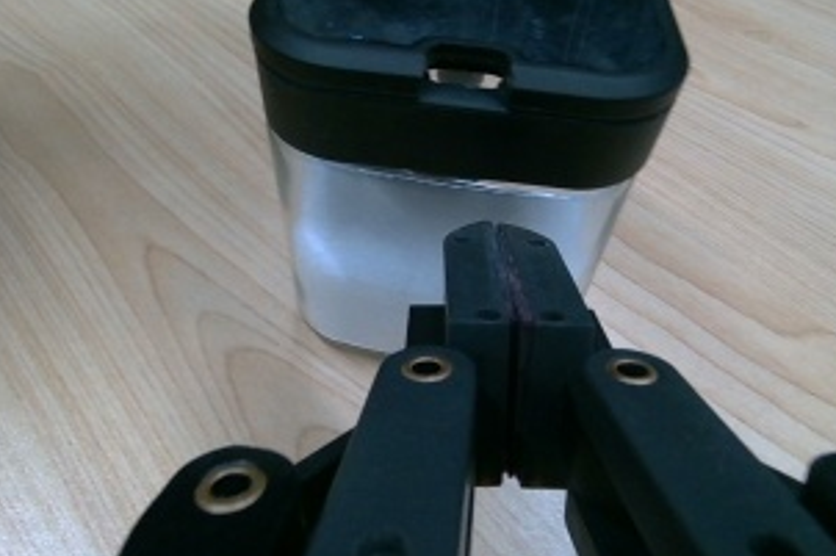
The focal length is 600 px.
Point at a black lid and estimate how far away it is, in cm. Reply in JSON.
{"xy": [408, 12], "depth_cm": 9.7}
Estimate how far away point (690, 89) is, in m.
0.250
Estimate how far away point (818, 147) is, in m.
0.230
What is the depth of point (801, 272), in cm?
18.6
